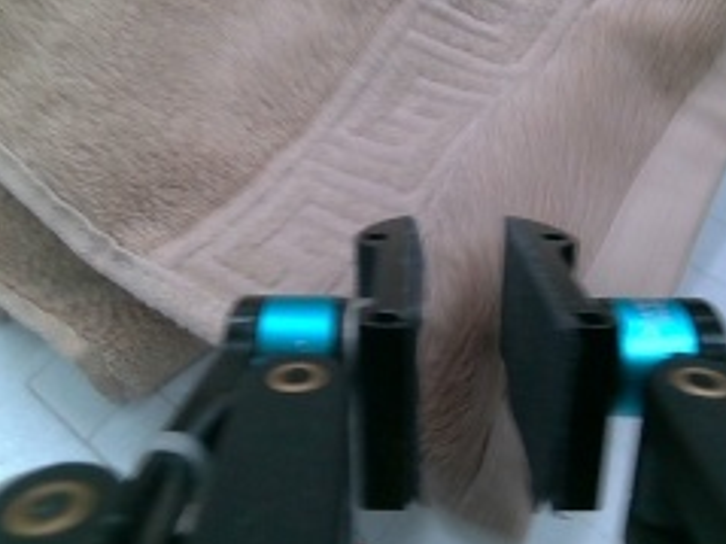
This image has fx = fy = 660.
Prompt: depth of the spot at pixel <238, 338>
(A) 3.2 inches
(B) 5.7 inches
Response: (A) 3.2 inches

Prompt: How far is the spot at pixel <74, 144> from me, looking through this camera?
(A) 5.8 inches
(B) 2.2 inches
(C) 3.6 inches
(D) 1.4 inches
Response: (A) 5.8 inches

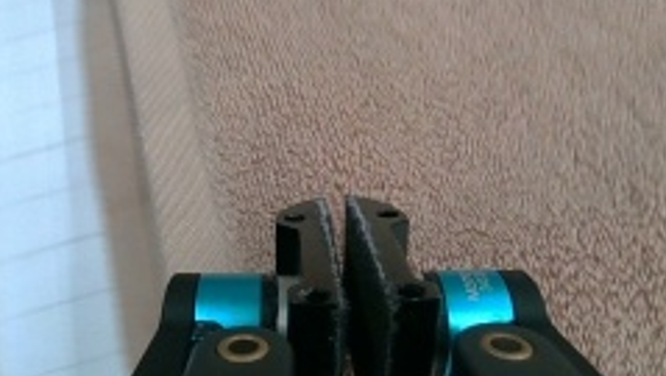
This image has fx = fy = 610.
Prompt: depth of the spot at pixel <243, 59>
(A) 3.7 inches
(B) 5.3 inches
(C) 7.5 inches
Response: (C) 7.5 inches

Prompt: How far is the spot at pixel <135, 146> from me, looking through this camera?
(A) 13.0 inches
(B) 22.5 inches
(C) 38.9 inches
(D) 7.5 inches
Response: (D) 7.5 inches

